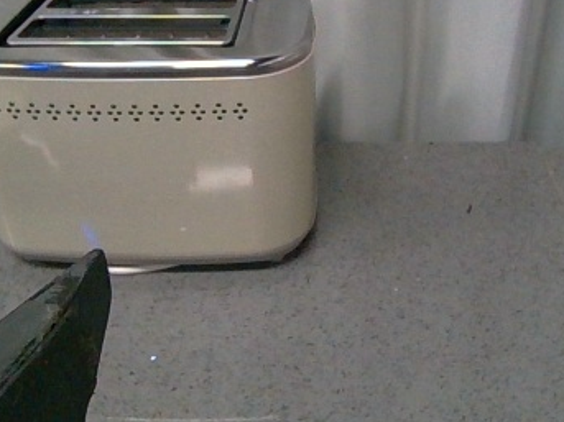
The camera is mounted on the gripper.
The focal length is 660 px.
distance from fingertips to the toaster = 342 mm.
